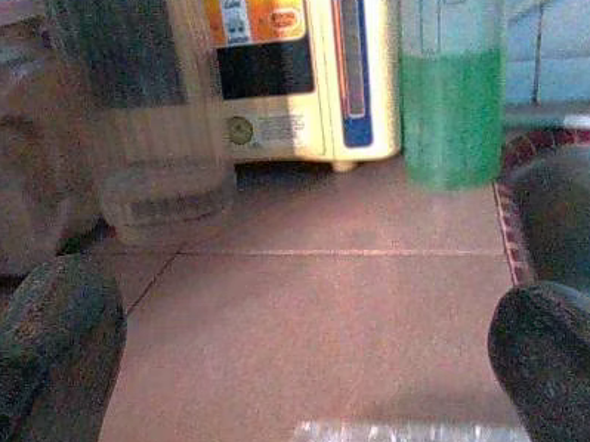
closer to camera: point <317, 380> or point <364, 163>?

point <317, 380>

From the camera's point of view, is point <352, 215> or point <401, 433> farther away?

point <352, 215>

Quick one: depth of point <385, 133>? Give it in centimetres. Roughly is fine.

approx. 39 centimetres

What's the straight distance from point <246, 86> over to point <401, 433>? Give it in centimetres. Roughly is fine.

approx. 26 centimetres

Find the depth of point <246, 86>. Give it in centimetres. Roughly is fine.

approx. 39 centimetres

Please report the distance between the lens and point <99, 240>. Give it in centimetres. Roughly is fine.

approx. 37 centimetres

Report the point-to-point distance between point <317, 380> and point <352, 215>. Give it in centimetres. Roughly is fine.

approx. 15 centimetres

